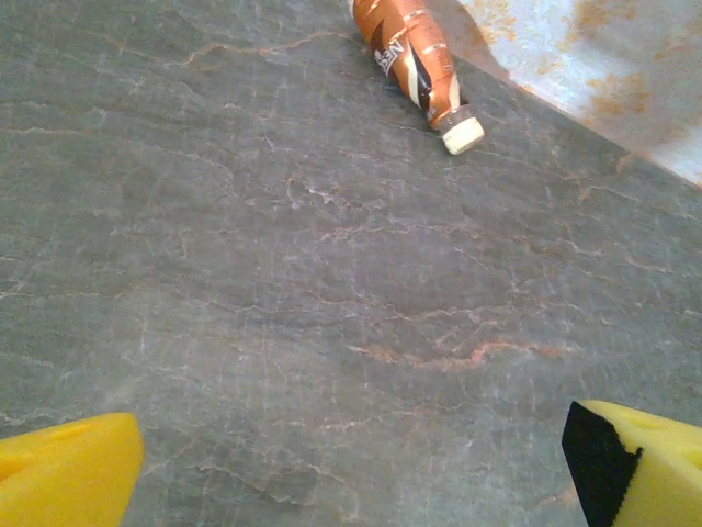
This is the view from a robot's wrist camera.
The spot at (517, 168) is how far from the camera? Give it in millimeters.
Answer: 394 millimetres
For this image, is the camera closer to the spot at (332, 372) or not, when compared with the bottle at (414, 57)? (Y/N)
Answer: Y
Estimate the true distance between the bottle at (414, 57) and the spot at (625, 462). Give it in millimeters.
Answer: 343 millimetres
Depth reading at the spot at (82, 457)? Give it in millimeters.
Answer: 77 millimetres
